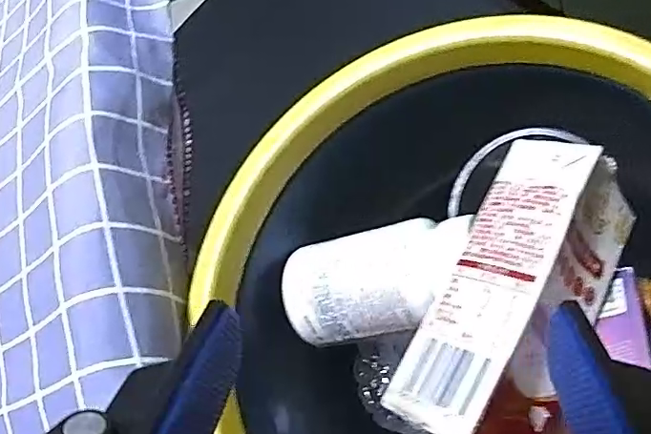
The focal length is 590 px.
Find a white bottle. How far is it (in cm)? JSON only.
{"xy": [367, 284], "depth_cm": 23.1}
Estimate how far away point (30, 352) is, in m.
0.20
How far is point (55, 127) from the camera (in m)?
0.24
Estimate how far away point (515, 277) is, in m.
0.19
